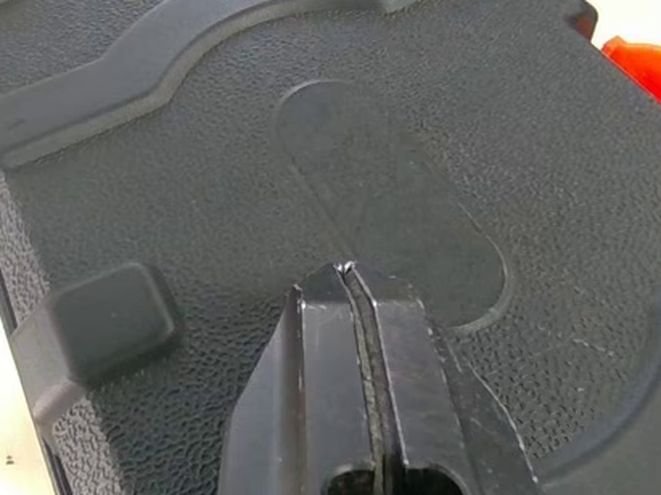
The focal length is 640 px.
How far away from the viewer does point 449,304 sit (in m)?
0.115

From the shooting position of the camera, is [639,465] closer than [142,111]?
Yes

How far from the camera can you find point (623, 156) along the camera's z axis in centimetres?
13.2

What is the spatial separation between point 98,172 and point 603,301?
0.328ft

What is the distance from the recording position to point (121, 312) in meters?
0.109

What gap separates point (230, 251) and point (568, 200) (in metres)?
0.066

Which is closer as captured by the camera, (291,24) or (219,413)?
(219,413)

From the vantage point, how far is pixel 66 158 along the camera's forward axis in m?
0.129

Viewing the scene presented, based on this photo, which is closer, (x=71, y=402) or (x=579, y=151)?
(x=71, y=402)

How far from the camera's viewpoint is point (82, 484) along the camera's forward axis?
102 mm

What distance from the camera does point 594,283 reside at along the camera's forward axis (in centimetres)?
11.8

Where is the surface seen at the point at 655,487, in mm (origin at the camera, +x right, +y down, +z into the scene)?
(50, 37, 101)

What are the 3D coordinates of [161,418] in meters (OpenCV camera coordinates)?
(-0.028, 0.028, 0.103)

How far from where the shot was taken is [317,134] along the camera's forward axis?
5.23 inches

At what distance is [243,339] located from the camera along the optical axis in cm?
11.0

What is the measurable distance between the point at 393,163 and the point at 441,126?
0.048ft

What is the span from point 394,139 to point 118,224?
5.8cm

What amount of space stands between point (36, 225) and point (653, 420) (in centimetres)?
11.6

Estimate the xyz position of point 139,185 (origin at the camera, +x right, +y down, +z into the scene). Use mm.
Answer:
(-38, -13, 126)

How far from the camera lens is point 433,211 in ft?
0.409

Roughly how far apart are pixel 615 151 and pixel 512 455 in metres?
0.091
